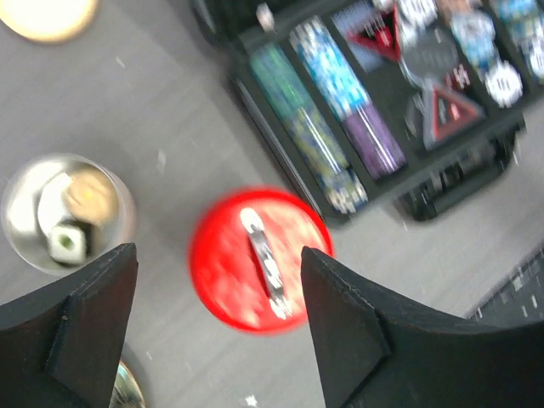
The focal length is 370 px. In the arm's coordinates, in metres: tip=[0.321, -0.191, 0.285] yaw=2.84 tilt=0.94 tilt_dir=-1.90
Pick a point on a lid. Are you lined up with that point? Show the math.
Lid: pixel (227, 274)
Going straight down, the gripper lands at: (214, 241)
Error right in the picture ≈ 0.009 m
Error up in the picture ≈ -0.022 m
Picture right, in the arm's axes = (cos(yaw), sin(yaw)) = (cos(2.84), sin(2.84)) = (-0.955, 0.297)
Picture up, in the arm's axes = (-sin(yaw), cos(yaw)) = (-0.297, -0.955)
Move = error right × picture right + error up × picture up = 0.009 × (-0.955, 0.297) + (-0.022) × (-0.297, -0.955) = (-0.002, 0.024) m
Goal = tip + move = (0.321, -0.191) + (-0.002, 0.024) = (0.319, -0.167) m
Distance to move = √((-0.002)² + 0.024²) = 0.024 m
Lined up (within 0.02 m)? 0.024 ≥ 0.02, so no
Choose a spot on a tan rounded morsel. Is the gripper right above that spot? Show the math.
Tan rounded morsel: pixel (89, 195)
Going straight down, the gripper lands at: (214, 241)
Error right in the picture ≈ -0.127 m
Error up in the picture ≈ 0.044 m
Picture right, in the arm's axes = (cos(yaw), sin(yaw)) = (cos(2.84), sin(2.84)) = (-0.955, 0.297)
Picture up, in the arm's axes = (-sin(yaw), cos(yaw)) = (-0.297, -0.955)
Move = error right × picture right + error up × picture up = -0.127 × (-0.955, 0.297) + 0.044 × (-0.297, -0.955) = (0.108, -0.080) m
Goal = tip + move = (0.321, -0.191) + (0.108, -0.080) = (0.429, -0.271) m
Distance to move = √(0.108² + (-0.080)²) = 0.134 m
Lined up (within 0.02 m)? 0.134 ≥ 0.02, so no
